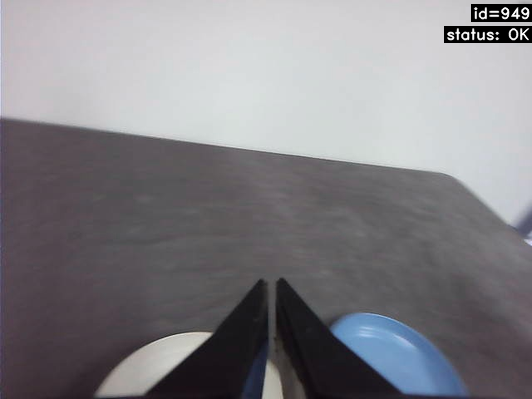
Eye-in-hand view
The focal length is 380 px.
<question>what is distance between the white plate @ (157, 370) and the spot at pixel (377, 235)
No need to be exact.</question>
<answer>51 centimeters.</answer>
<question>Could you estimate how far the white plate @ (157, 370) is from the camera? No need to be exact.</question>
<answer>40 centimeters.</answer>
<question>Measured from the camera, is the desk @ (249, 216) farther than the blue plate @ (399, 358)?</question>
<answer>Yes.</answer>
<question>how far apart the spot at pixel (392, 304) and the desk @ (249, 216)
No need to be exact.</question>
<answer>28 centimeters.</answer>
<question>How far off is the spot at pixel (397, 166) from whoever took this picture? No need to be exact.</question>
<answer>106 centimeters.</answer>
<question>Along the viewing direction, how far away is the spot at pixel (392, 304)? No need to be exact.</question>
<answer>62 centimeters.</answer>
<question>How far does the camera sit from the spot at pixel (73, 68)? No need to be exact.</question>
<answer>62 centimeters.</answer>
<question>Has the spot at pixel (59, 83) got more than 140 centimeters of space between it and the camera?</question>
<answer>No.</answer>
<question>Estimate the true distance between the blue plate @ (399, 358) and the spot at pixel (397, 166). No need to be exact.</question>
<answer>65 centimeters.</answer>
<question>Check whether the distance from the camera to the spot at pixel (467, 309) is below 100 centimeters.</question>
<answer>Yes.</answer>
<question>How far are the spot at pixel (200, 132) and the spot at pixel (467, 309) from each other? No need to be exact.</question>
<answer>61 centimeters.</answer>
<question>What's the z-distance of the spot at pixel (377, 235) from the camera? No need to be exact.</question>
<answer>77 centimeters.</answer>
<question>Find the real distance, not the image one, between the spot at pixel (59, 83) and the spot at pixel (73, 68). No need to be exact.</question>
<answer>4 centimeters.</answer>
